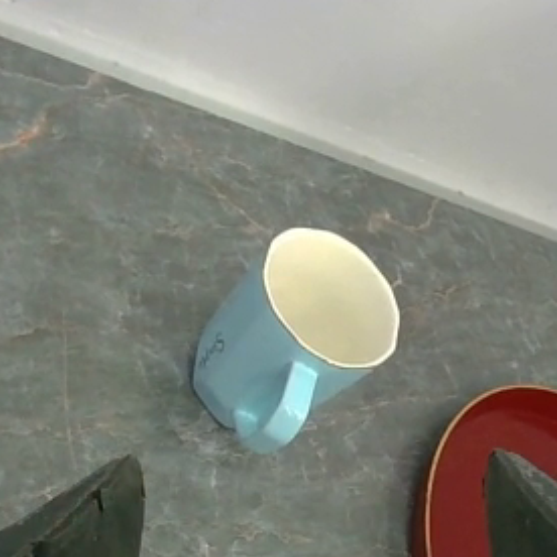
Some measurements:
How wide should I open the fingers to get around the light blue mug?
Answer:
7.3 cm wide.
Length of the light blue mug?
Answer:
I'd say 12.3 cm.
How far apart, point to point, are the red plate at (541, 424) and the light blue mug at (317, 301)?
Answer:
27.7 cm
distance from camera to the red plate?
Answer:
I'd estimate 63.3 cm.
